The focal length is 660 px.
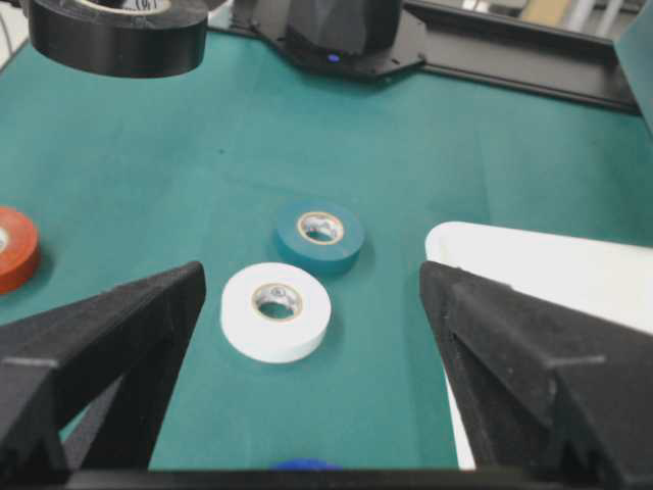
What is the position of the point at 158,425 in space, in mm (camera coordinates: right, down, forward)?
(-32, 34, 129)

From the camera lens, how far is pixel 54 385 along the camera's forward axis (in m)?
0.086

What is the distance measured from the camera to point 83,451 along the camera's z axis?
117 mm

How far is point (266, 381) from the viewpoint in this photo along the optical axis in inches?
16.84

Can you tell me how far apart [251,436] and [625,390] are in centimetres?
34.1

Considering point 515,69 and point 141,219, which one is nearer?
point 141,219

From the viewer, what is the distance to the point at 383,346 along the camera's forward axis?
0.464m

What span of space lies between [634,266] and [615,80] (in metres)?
0.375

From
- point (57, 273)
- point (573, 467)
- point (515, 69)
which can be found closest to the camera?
point (573, 467)

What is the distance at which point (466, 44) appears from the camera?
0.807m

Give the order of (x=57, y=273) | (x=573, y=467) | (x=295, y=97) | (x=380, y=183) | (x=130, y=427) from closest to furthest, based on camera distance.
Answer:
(x=573, y=467)
(x=130, y=427)
(x=57, y=273)
(x=380, y=183)
(x=295, y=97)

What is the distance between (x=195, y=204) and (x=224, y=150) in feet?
0.254

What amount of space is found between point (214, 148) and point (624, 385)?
0.533 metres

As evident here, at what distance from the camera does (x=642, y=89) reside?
741mm

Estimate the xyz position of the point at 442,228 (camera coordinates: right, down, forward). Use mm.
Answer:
(91, -19, 499)

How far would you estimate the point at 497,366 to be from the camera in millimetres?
107

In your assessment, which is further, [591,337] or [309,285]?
[309,285]

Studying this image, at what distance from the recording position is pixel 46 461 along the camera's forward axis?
84mm

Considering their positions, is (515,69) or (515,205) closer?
(515,205)

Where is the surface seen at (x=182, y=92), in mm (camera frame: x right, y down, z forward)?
(-134, -155, 639)

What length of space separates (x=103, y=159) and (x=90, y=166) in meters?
0.014

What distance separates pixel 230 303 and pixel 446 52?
482 mm

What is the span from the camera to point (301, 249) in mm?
491
